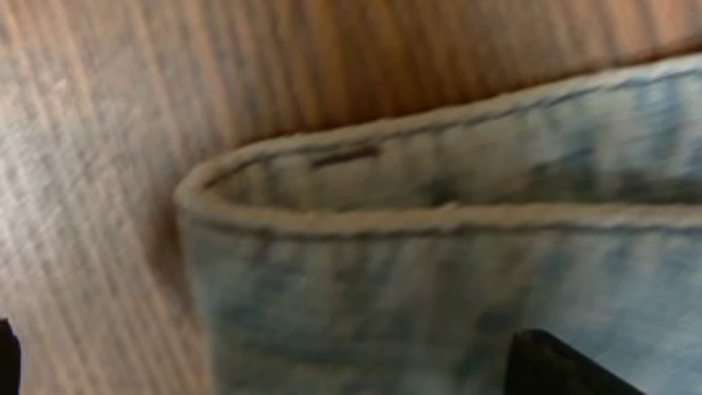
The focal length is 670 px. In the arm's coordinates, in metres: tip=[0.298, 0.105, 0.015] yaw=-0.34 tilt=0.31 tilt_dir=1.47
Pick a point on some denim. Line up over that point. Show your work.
Denim: at (665, 209)
Where the gripper would land: (271, 290)
Gap right in the picture ~ 0.065 m
Gap up in the picture ~ 0.017 m
Picture right, in the arm's axes = (cos(yaw), sin(yaw)) = (cos(-0.34), sin(-0.34)) = (0.943, -0.333)
Picture up, in the arm's axes = (-sin(yaw), cos(yaw)) = (0.333, 0.943)
Move = gap right * picture right + gap up * picture up = 0.065 * (0.943, -0.333) + 0.017 * (0.333, 0.943) = (0.067, -0.006) m
New position = tip + move = (0.298, 0.105) + (0.067, -0.006) = (0.365, 0.099) m
Length of the move = sqrt(0.067**2 + (-0.006)**2) = 0.067 m
Lined up to begin with (within 0.02 m)? 0.067 >= 0.02, so no
